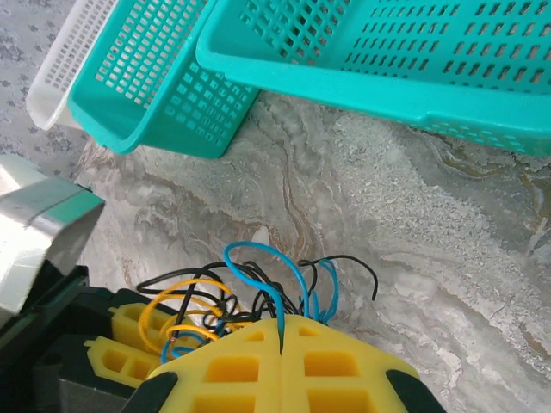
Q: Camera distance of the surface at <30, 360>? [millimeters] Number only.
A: 130
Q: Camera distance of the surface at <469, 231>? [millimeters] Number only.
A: 195
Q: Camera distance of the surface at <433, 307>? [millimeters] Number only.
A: 193
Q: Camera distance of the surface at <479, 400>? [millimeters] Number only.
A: 167
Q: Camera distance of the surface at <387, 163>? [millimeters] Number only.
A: 241
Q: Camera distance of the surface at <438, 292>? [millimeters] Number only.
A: 194
